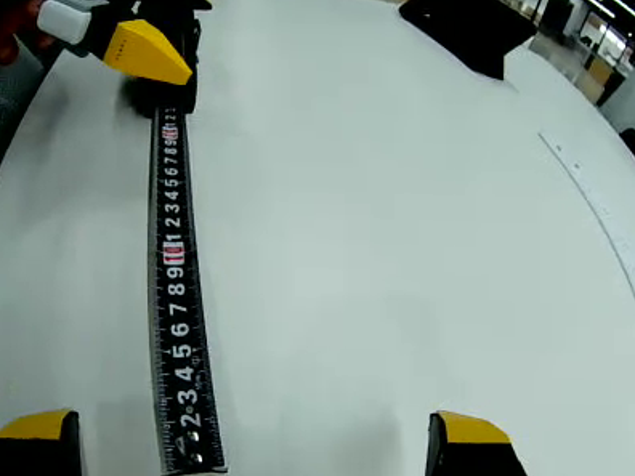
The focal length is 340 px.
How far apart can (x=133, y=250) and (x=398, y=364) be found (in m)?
0.150

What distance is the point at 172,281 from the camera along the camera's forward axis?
5.70 inches

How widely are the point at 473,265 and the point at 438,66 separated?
1.021 ft

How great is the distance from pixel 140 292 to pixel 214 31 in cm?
32.8

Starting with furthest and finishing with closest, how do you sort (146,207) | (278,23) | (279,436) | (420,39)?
(420,39)
(278,23)
(146,207)
(279,436)

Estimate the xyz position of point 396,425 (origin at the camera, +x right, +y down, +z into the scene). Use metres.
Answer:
(0.041, 0.087, 0.140)

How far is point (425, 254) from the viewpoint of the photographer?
20.2 cm

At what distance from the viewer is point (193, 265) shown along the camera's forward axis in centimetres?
15.5

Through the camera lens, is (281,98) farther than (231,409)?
Yes

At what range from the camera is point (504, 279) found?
0.207m

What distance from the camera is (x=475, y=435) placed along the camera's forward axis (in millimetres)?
90

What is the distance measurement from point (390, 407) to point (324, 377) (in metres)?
0.036

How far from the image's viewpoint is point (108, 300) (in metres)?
0.143

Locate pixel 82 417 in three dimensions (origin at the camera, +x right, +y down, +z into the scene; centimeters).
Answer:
(-10.0, 8.1, 10.8)

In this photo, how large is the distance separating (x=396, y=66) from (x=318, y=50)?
3.67 inches

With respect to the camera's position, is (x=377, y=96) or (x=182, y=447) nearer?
(x=182, y=447)

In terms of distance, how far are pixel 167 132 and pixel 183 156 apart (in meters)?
0.027

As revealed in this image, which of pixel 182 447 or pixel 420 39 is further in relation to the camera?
pixel 420 39

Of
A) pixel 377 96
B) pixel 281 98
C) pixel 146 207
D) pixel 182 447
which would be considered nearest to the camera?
pixel 182 447

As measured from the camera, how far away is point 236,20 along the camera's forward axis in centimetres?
36.3

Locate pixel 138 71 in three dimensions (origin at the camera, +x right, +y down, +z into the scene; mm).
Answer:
(-95, -95, 154)

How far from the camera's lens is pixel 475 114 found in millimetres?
334

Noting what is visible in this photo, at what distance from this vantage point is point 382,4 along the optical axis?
0.555 metres
